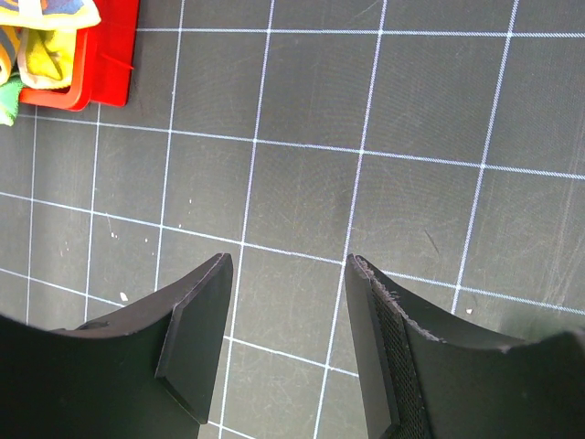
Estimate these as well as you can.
For the fingertips to be even with the towel near (35, 14), the arm must advance 25.1 centimeters.
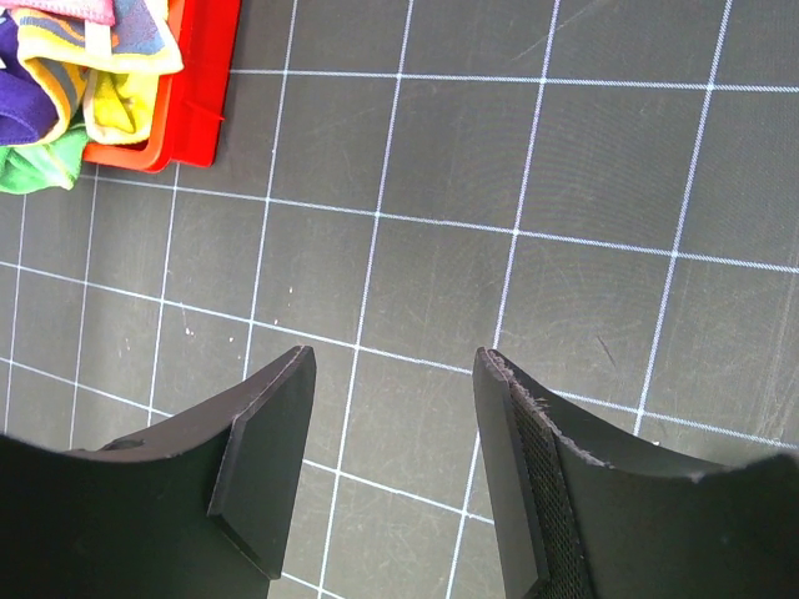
For the fingertips to be even with the purple towel near (29, 115), the arm must advance 25.5 centimeters.
